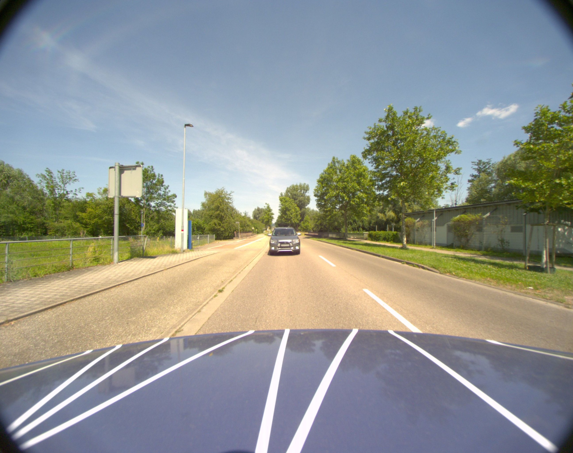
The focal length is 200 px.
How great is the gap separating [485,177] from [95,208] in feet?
224

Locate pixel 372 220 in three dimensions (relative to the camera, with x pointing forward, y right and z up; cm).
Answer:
(5364, 2264, 214)

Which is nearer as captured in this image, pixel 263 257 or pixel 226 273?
pixel 226 273

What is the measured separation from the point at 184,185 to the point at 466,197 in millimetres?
45204

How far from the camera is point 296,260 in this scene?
10295mm

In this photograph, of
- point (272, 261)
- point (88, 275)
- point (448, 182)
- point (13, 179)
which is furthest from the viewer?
point (13, 179)

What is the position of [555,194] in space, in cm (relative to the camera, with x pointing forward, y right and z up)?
(818, 1088, 139)

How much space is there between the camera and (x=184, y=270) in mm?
7860

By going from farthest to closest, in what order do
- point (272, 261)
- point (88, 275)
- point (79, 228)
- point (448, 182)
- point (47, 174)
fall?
point (47, 174) → point (79, 228) → point (448, 182) → point (272, 261) → point (88, 275)

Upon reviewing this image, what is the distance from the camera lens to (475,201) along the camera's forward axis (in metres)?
35.8

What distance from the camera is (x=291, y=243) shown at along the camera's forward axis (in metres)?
11.8

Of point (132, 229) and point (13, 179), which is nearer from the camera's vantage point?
point (132, 229)

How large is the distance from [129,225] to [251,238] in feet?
70.4

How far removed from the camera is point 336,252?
48.3 feet

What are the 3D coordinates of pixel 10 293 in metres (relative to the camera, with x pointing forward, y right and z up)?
(4.67, -6.44, -1.50)

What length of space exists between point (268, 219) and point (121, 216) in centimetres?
4303

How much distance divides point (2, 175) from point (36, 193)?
487 inches

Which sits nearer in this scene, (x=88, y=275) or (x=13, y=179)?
(x=88, y=275)

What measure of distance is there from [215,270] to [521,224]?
22.6 meters

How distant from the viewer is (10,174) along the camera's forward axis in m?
40.8

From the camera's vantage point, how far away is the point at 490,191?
34226mm

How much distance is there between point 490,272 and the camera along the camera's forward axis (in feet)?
27.7

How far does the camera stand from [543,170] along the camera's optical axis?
784cm
